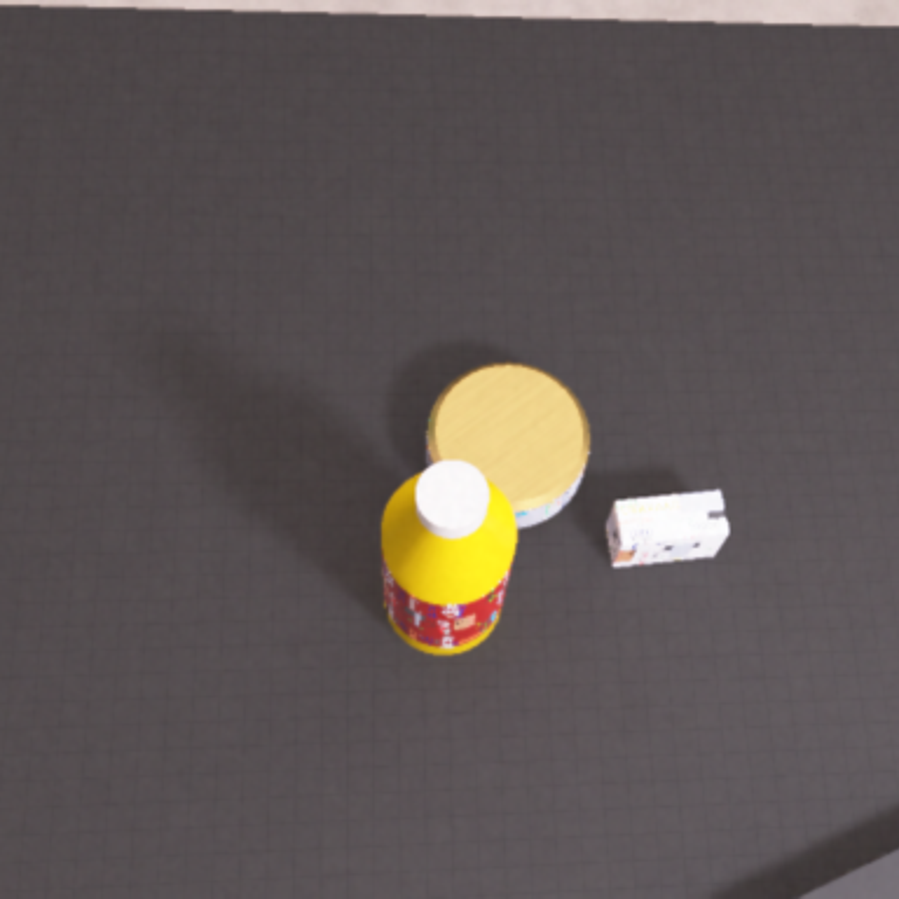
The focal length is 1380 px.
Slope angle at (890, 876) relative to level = 0°
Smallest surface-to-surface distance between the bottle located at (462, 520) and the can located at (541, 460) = 1.3 cm
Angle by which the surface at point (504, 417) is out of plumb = 90°
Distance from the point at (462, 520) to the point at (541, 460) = 14.7 cm
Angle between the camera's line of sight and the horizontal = 68°
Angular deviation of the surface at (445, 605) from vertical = 1°
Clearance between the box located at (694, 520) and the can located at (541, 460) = 2.4 cm
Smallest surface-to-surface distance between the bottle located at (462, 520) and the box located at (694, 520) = 6.1 cm
